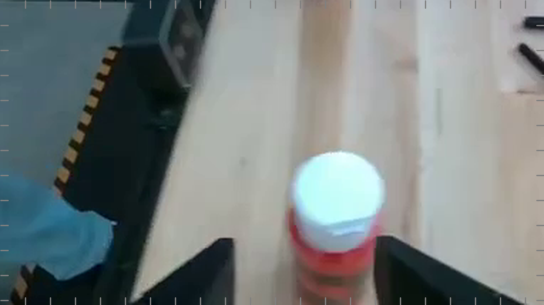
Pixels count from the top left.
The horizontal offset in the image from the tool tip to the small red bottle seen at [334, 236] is 1 cm to the right.
